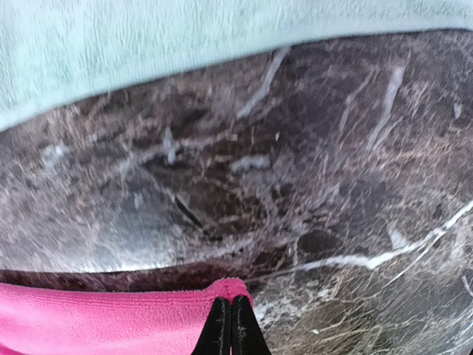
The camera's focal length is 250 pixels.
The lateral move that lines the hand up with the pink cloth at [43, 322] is 11.2 cm to the left.
